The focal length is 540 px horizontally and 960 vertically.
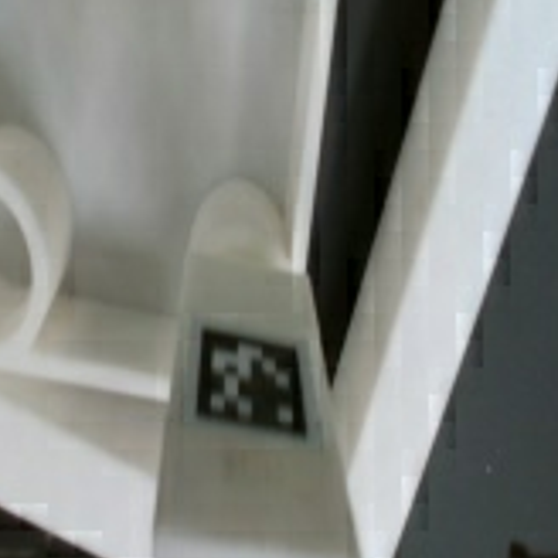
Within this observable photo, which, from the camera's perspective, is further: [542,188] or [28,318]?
[542,188]

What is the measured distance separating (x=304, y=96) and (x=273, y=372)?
2.28 inches

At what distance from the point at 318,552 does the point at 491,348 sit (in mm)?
126

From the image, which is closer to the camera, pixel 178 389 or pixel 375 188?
pixel 178 389

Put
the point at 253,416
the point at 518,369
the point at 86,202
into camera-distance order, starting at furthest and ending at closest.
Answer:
the point at 518,369 > the point at 86,202 > the point at 253,416

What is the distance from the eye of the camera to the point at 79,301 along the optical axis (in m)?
0.165

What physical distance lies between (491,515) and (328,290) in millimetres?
81

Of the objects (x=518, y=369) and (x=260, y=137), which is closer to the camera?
(x=260, y=137)

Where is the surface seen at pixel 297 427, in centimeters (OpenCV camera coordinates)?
(0.3, 1.5, 9.7)

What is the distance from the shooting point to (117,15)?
151 mm

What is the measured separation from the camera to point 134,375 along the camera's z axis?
0.148 metres

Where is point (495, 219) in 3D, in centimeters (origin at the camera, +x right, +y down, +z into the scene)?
(5.6, -0.9, 14.6)

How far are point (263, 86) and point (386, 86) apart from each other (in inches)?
1.45

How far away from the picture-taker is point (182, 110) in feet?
0.521

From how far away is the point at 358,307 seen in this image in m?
0.173

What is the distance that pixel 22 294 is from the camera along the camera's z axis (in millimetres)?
158

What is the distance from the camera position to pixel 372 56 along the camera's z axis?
163 millimetres

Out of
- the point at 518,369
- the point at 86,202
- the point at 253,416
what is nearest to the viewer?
the point at 253,416

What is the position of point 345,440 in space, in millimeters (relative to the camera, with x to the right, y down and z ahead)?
(20, 28, 165)

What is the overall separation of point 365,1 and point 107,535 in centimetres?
11.6

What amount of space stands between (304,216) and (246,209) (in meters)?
0.020

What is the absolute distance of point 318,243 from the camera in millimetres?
173

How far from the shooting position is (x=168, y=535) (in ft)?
0.252
